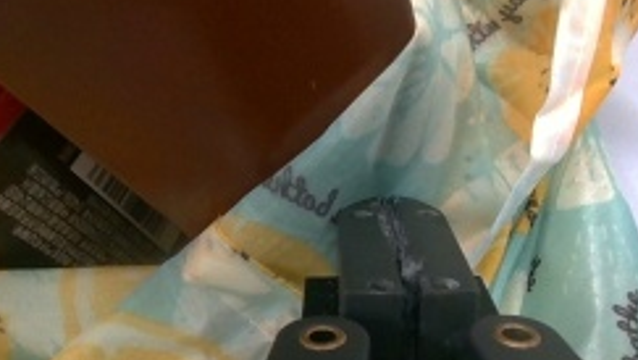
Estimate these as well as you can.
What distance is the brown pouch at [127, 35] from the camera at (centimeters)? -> 7.1 centimeters
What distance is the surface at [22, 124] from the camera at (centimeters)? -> 9.2 centimeters
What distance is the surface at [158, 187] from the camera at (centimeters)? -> 9.1 centimeters
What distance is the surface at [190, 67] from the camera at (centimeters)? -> 7.8 centimeters
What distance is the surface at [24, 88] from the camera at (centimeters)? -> 7.1 centimeters
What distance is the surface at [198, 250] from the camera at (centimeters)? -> 9.0 centimeters
